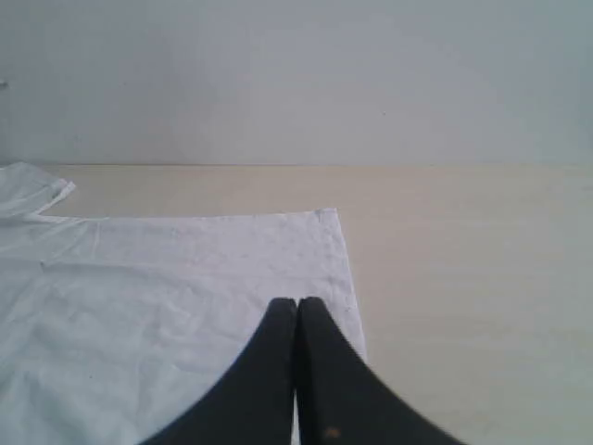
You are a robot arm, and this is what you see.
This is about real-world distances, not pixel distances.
Query: The spot at (x=204, y=99) to the spot at (x=191, y=182), how far?
Result: 12 centimetres
Query: How far back from the lens is the spot at (x=191, y=182)?
Result: 65 centimetres
Query: Can you tell if the spot at (x=236, y=409) is more than 5.4 centimetres away from the camera? True or false?
Result: True
Query: Please report the distance between the lens and the spot at (x=204, y=99).
Result: 63 centimetres
Query: Which of the spot at (x=88, y=368) and the spot at (x=372, y=156) is at the front, depth-wise?
Result: The spot at (x=88, y=368)
